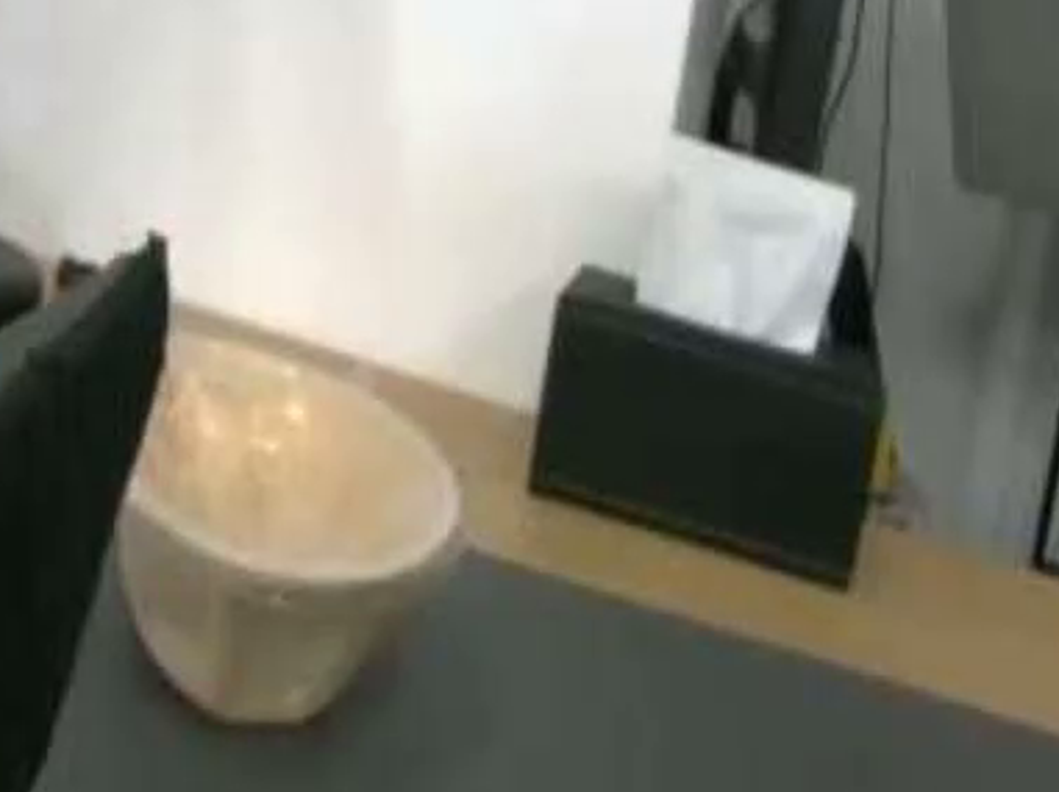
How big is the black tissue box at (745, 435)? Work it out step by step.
Real size ≈ 19.1 cm
Edges: (545, 376), (870, 472)
Size in pixels = √((870 - 545)² + (472 - 376)²) = 339 px
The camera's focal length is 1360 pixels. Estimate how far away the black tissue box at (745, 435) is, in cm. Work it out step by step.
Distance = focal length · real size / size in pixels = 1360 · 19.1 / 339 = 76.6 cm
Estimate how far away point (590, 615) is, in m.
0.662
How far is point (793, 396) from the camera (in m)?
0.772
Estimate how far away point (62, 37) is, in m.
0.981
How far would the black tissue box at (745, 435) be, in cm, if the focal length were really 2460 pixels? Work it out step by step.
Distance = focal length · real size / size in pixels = 2460 · 19.1 / 339 = 138.6 cm
